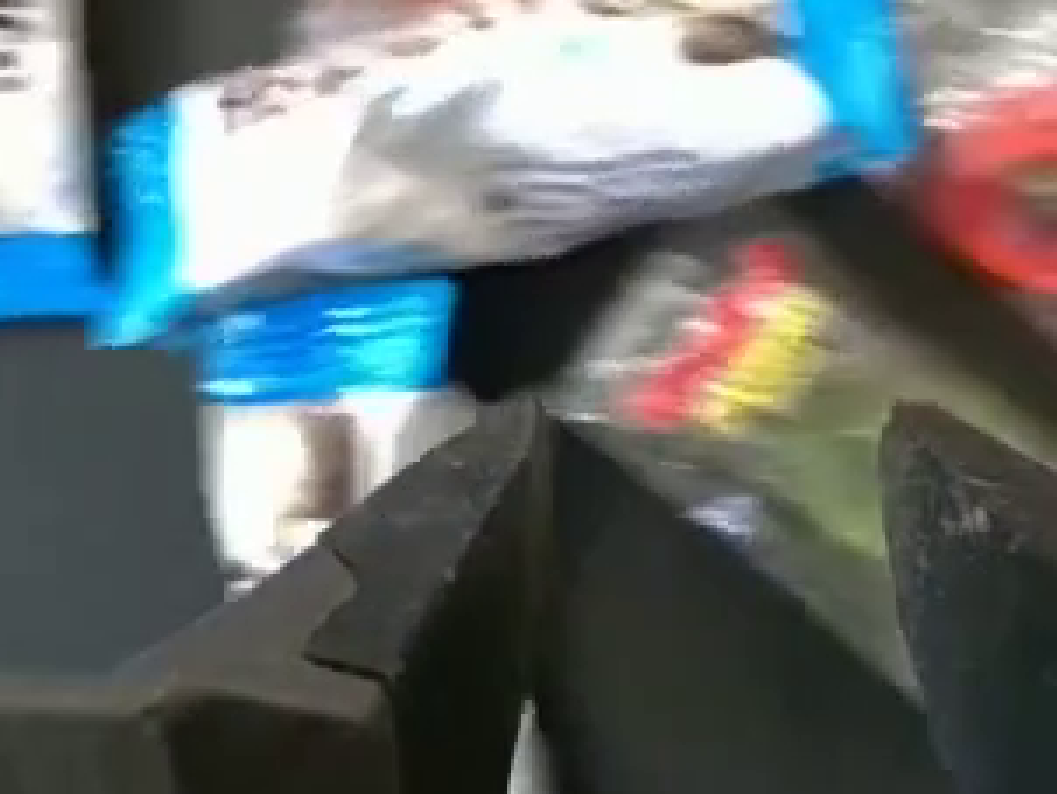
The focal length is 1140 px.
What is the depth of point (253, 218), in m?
0.125
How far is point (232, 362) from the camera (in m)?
0.131
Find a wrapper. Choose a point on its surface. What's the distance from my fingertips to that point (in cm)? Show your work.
Where the fingertips would meet: pixel (728, 459), depth ~ 11.0 cm
Wrapper: pixel (652, 82), depth ~ 12.3 cm
Forward = object depth - fingertip depth = 12.3 - 11.0 = 1.3 cm
Right of the fingertips ~ -0.7 cm
Down from the fingertips ~ -3.8 cm
Distance = sqrt(forward**2 + right**2 + down**2) = sqrt(1.3**2 + (-0.7)**2 + (-3.8)**2) = 4.1 cm
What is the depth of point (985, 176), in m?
0.135
